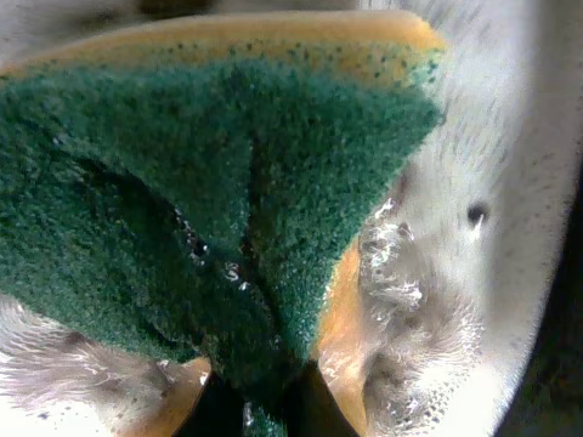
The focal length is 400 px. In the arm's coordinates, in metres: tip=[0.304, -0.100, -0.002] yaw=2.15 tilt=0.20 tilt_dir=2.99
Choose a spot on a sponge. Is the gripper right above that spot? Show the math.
Sponge: at (151, 175)
Where the gripper would land: (265, 355)
Offset right in the picture ≈ -0.021 m
Offset up in the picture ≈ 0.048 m
Picture right, in the arm's axes = (cos(yaw), sin(yaw)) = (cos(2.15), sin(2.15)) = (-0.547, 0.837)
Picture up, in the arm's axes = (-sin(yaw), cos(yaw)) = (-0.837, -0.547)
Move = offset right · picture right + offset up · picture up = -0.021 · (-0.547, 0.837) + 0.048 · (-0.837, -0.547) = (-0.029, -0.044) m
New position = tip + move = (0.304, -0.100) + (-0.029, -0.044) = (0.275, -0.144) m
Distance to move = √((-0.029)² + (-0.044)²) = 0.053 m
Lined up (within 0.02 m)? 0.053 ≥ 0.02, so no
